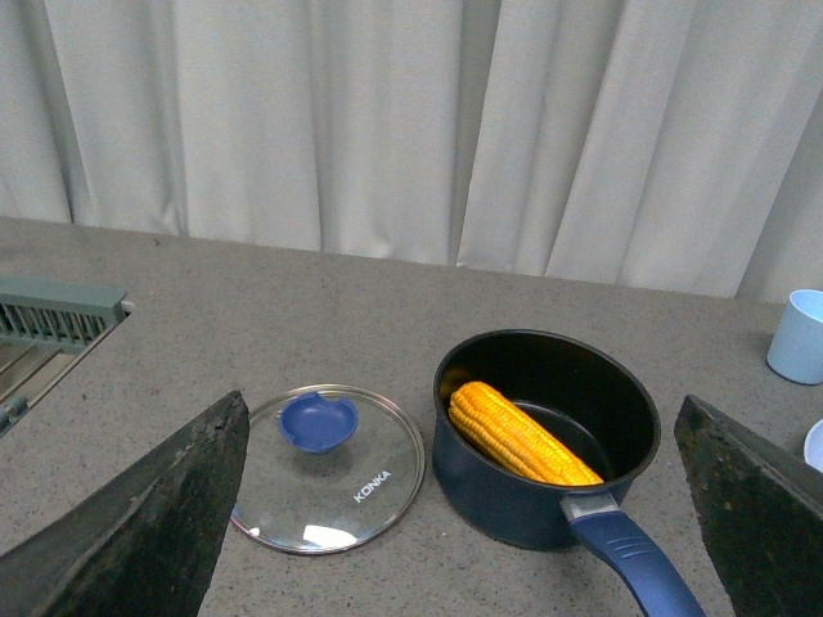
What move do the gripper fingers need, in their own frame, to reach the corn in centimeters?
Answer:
5.1 right, then 21.1 down, then 23.9 forward
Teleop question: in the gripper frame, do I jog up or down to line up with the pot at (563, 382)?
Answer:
down
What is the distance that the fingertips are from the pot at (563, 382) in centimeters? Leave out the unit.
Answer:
38.7
